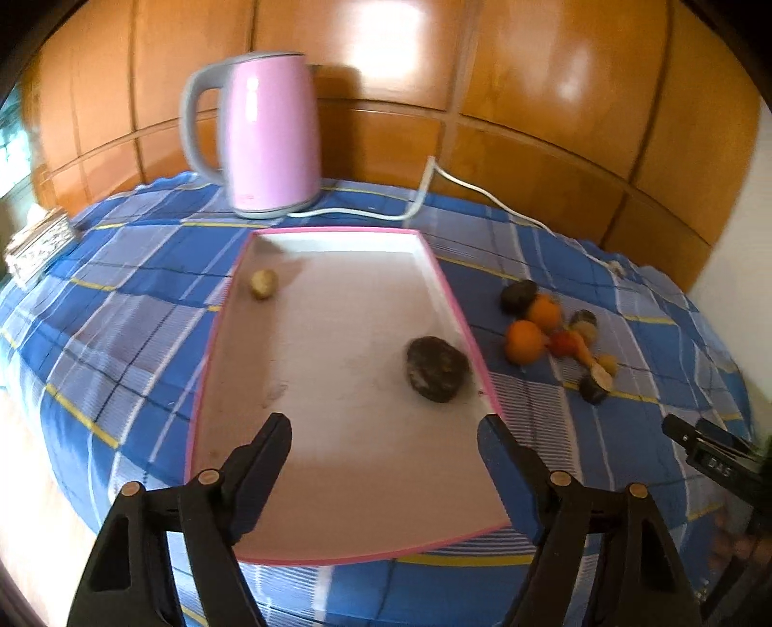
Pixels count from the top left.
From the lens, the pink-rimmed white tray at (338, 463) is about 168 mm away.
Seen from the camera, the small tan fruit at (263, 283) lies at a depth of 242 mm.
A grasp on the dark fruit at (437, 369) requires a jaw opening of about 46 mm.
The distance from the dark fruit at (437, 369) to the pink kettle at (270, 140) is 336 mm.
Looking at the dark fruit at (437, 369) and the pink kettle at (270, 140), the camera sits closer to the dark fruit.
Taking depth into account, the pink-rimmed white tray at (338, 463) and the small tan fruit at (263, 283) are 163 mm apart.
